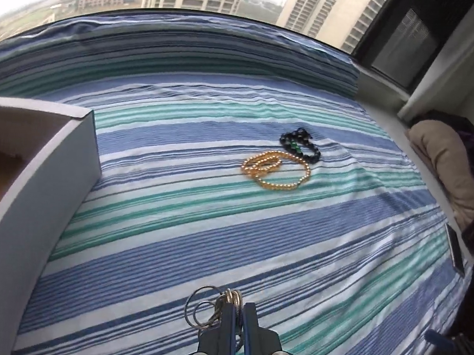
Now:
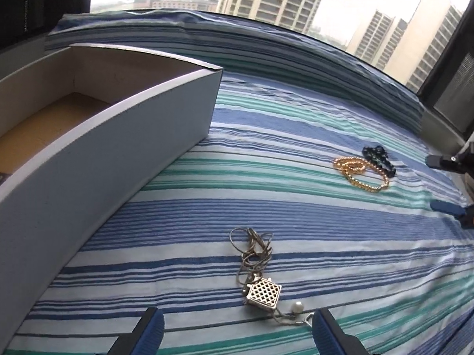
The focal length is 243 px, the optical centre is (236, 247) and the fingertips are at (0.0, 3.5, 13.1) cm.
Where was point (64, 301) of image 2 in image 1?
out of view
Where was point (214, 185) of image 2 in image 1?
[109, 238]
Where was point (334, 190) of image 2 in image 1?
[240, 203]
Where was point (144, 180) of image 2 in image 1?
[49, 250]
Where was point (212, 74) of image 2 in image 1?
[81, 123]
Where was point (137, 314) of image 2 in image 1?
out of view
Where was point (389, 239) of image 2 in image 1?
[308, 244]
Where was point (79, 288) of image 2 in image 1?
out of view
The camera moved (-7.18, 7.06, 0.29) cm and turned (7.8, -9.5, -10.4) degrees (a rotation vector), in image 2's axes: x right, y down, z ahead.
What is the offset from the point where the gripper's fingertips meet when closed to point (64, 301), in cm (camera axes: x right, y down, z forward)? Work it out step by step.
Same point in image 1: out of view, so can't triangulate
Depth ≈ 15.7 cm
Right of the camera ≈ -13.9 cm
Down from the camera ≈ 4.3 cm
From the fingertips = (right, down, depth) − fingertips = (-13.9, 4.3, 15.7) − (0.0, 3.5, 13.1) = (-13.9, 0.8, 2.6) cm
Between the fingers? no
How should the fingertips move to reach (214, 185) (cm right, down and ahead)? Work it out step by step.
Same point in image 1: (109, 238)
Lens distortion: large, but it has little effect on this depth
With the camera's turn undone = (109, 238) rotated by (-7.8, 9.5, 10.4) degrees = (157, 253)
Parallax in y = 253 − 185 = 68 px
Pixels from centre = 253 − 247 = 6 px
Depth = (focal length × move down − pixels from centre × move ahead) ÷ parallax = (243 × 7.06 − 6 × 0.29) ÷ 68 = (1715.58 − 1.74) ÷ 68 = 1713.84 ÷ 68 = 25.2 cm
Right of the camera ≈ -2.4 cm
Down from the camera ≈ -6.7 cm
From the fingertips = (right, down, depth) − fingertips = (-2.4, -6.7, 25.2) − (0.0, 3.5, 13.1) = (-2.4, -10.2, 12.1) cm
Between the fingers? no
